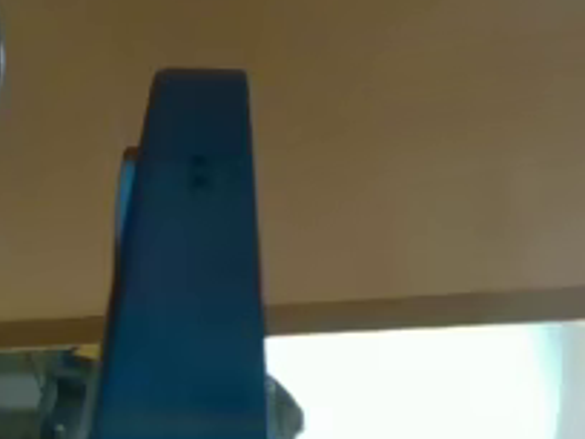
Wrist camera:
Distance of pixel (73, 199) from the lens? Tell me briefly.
In this image, the depth of pixel (73, 199) is roughly 86.5 centimeters.
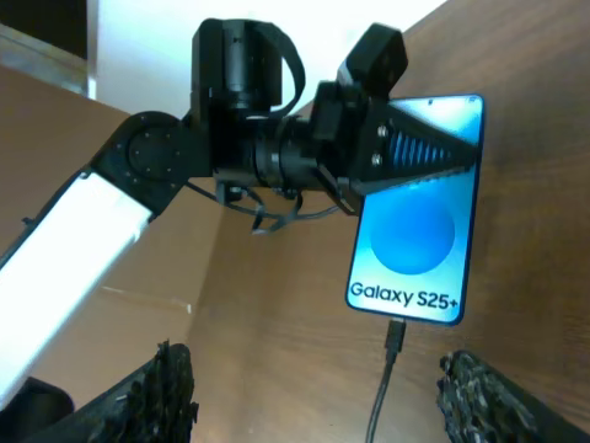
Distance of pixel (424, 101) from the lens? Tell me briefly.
In this image, the depth of pixel (424, 101) is roughly 28.0 centimeters.
